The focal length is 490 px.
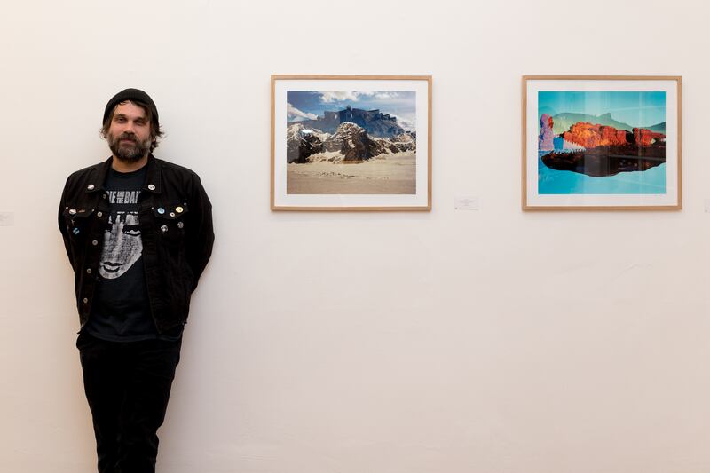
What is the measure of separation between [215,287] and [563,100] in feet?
6.31

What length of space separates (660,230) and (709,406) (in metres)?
0.90

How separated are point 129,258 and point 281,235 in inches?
26.9

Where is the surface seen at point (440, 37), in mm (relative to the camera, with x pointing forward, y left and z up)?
(2367, -418, 969)

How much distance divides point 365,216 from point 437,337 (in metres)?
0.69

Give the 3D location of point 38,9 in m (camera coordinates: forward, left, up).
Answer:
(2.35, 1.53, 1.10)

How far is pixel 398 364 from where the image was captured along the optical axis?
2.38 metres

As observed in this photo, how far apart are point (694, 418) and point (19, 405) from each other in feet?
10.8

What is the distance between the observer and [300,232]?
7.78 ft

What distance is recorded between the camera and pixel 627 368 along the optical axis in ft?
7.82

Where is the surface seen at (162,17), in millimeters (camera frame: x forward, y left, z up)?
(2348, 929, 1060)

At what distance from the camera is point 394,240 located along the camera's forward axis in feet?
7.80

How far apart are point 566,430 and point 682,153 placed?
1.47 metres

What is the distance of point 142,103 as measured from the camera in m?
2.16

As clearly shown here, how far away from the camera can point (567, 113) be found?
2.37 metres

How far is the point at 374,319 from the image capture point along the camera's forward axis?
7.80 ft

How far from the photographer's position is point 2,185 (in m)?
2.35

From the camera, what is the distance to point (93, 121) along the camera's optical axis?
2359mm
